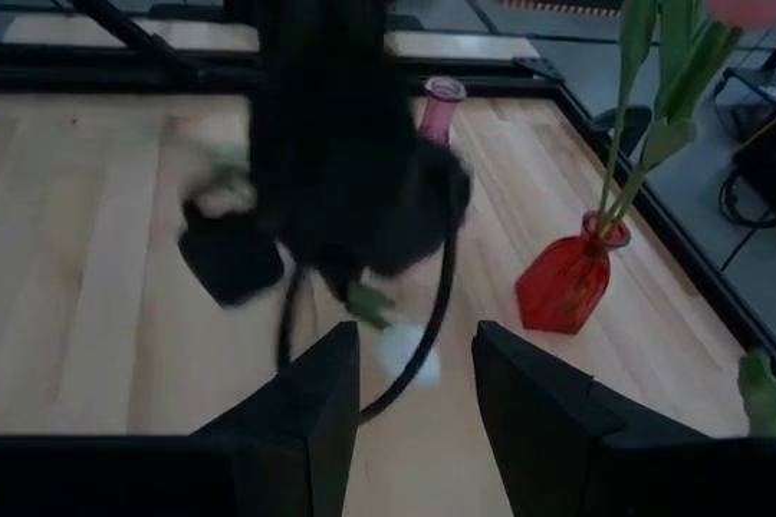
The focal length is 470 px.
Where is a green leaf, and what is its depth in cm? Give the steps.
Position in the image: (674, 135)
Opposite edges: (653, 125), (672, 154)
Span in the image = sqrt((672 - 653)^2 + (154 - 125)^2) = 35 px
True span: about 1.7 cm
Depth = focal length * true span / span in the image = 470 * 1.7 / 35 = 22.8 cm
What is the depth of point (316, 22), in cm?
14.5
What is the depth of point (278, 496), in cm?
4.5
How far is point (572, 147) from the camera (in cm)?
59.6
